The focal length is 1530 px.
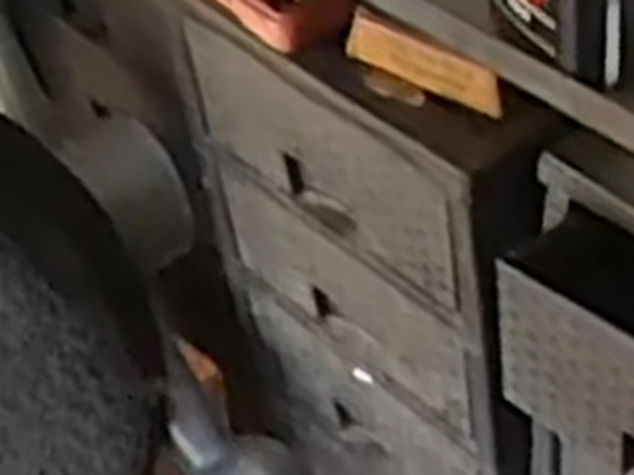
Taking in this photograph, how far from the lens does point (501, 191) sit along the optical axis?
100.8 centimetres

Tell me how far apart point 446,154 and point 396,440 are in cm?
39.3

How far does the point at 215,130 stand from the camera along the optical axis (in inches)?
50.66

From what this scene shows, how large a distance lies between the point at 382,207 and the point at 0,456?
92.4 centimetres

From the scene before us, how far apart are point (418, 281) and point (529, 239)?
132 mm

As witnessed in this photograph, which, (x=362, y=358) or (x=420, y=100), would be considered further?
(x=362, y=358)

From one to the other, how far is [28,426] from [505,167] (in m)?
0.813

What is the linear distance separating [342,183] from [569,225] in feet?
0.766

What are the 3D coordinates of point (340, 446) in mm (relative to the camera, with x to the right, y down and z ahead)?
(22, 195, 1438)

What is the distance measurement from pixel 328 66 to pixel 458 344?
0.226m

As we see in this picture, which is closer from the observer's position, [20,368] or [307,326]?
[20,368]

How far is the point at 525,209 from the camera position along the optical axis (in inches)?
39.73

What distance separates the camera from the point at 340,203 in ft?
3.904

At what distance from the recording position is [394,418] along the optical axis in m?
1.312

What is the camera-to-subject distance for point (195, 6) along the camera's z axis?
118.6cm

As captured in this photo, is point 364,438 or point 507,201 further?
point 364,438

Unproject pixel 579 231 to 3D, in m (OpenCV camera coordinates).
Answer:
(0.171, -0.004, 0.990)

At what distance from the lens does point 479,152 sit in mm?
1011

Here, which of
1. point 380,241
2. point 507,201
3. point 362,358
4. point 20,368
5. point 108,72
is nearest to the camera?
point 20,368

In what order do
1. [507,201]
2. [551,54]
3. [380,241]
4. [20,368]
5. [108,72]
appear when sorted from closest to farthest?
1. [20,368]
2. [551,54]
3. [507,201]
4. [380,241]
5. [108,72]

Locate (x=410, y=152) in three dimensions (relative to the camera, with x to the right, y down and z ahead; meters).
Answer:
(0.064, -0.058, 1.048)

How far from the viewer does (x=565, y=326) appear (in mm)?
947

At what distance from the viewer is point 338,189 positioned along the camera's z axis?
1183 mm
